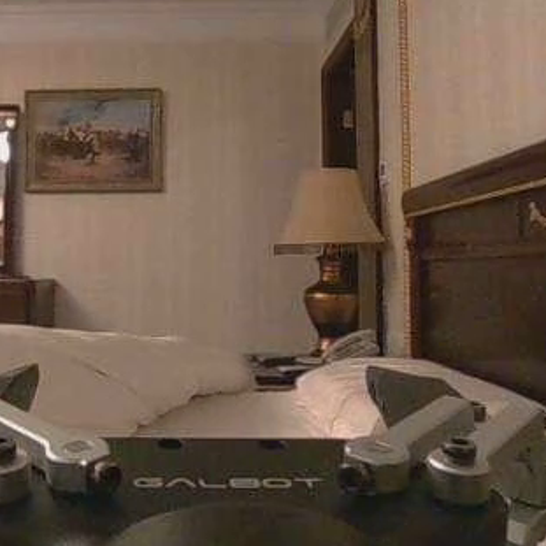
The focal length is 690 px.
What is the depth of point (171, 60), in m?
3.93
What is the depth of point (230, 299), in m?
3.82
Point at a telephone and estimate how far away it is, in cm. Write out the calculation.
Position in the image: (360, 343)
Endpoints: (327, 348), (376, 341)
Size in the image = sqrt((376 - 327)^2 + (348 - 341)^2) = 49 px
Physical size: about 16.1 cm
Depth = focal length * physical size / size in the image = 690 * 16.1 / 49 = 226.7 cm
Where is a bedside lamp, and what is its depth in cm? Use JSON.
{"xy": [329, 223], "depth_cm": 246.0}
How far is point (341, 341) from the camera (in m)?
2.33
